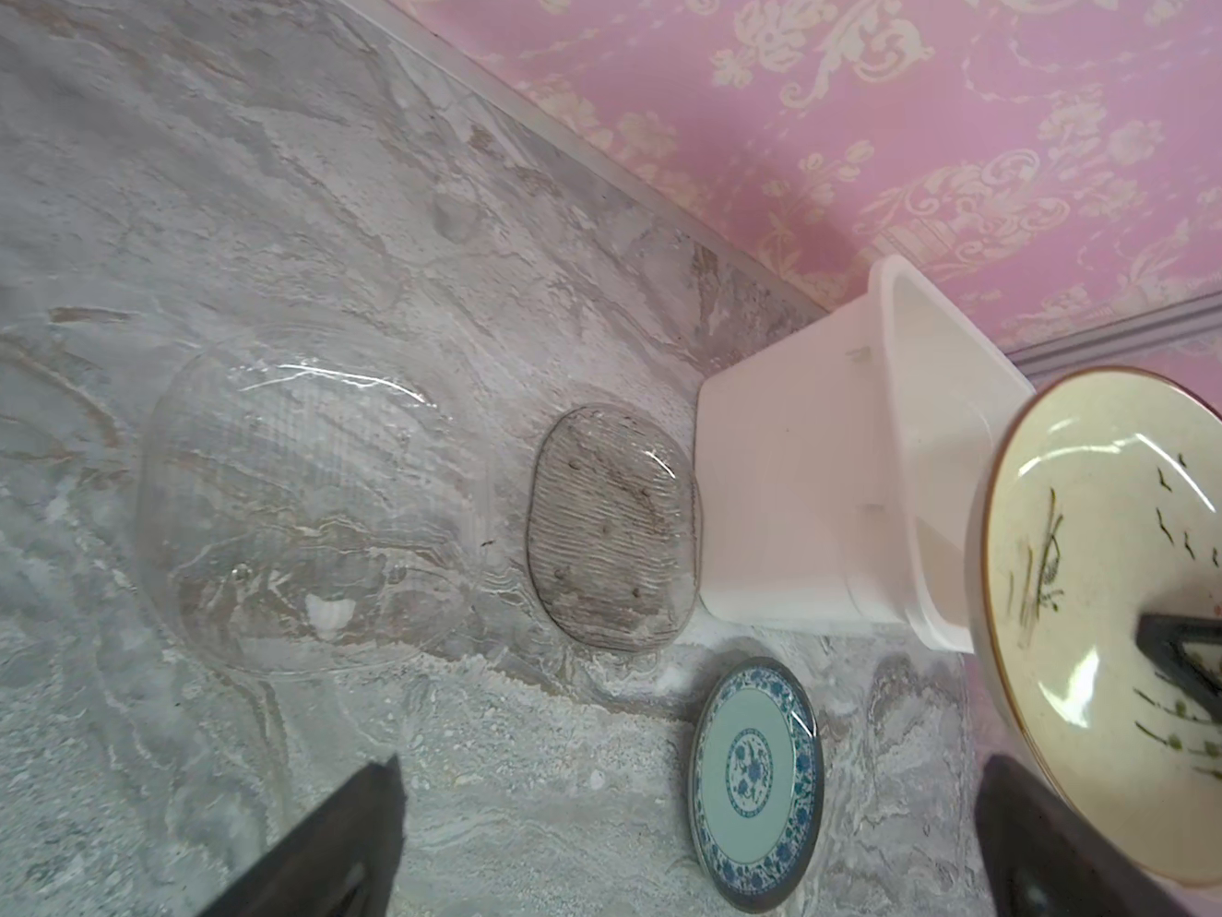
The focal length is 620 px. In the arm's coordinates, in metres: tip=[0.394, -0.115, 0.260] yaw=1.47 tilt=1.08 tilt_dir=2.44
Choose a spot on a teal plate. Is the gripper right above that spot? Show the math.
Teal plate: pixel (755, 782)
Spot straight below the gripper: (243, 725)
Gap right in the picture ~ 0.329 m
Gap up in the picture ~ -0.052 m
Picture right, in the arm's axes = (cos(yaw), sin(yaw)) = (cos(1.47), sin(1.47)) = (0.101, 0.995)
Picture up, in the arm's axes = (-sin(yaw), cos(yaw)) = (-0.995, 0.101)
Move = gap right * picture right + gap up * picture up = 0.329 * (0.101, 0.995) + (-0.052) * (-0.995, 0.101) = (0.085, 0.322) m
New position = tip + move = (0.394, -0.115) + (0.085, 0.322) = (0.479, 0.207) m
Distance to move = sqrt(0.085**2 + 0.322**2) = 0.333 m
Lined up (within 0.02 m)? 0.333 >= 0.02, so no
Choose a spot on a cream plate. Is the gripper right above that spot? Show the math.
Cream plate: pixel (1136, 518)
Spot straight below the gripper: (243, 725)
Gap right in the picture ~ 0.254 m
Gap up in the picture ~ 0.076 m
Picture right, in the arm's axes = (cos(yaw), sin(yaw)) = (cos(1.47), sin(1.47)) = (0.101, 0.995)
Picture up, in the arm's axes = (-sin(yaw), cos(yaw)) = (-0.995, 0.101)
Move = gap right * picture right + gap up * picture up = 0.254 * (0.101, 0.995) + 0.076 * (-0.995, 0.101) = (-0.050, 0.260) m
New position = tip + move = (0.394, -0.115) + (-0.050, 0.260) = (0.344, 0.145) m
Distance to move = sqrt((-0.050)**2 + 0.260**2) = 0.265 m
Lined up (within 0.02 m)? 0.265 >= 0.02, so no
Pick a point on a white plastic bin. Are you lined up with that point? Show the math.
White plastic bin: pixel (854, 425)
Spot straight below the gripper: (243, 725)
Gap right in the picture ~ 0.248 m
Gap up in the picture ~ 0.149 m
Picture right, in the arm's axes = (cos(yaw), sin(yaw)) = (cos(1.47), sin(1.47)) = (0.101, 0.995)
Picture up, in the arm's axes = (-sin(yaw), cos(yaw)) = (-0.995, 0.101)
Move = gap right * picture right + gap up * picture up = 0.248 * (0.101, 0.995) + 0.149 * (-0.995, 0.101) = (-0.123, 0.262) m
New position = tip + move = (0.394, -0.115) + (-0.123, 0.262) = (0.271, 0.147) m
Distance to move = sqrt((-0.123)**2 + 0.262**2) = 0.289 m
Lined up (within 0.02 m)? 0.289 >= 0.02, so no
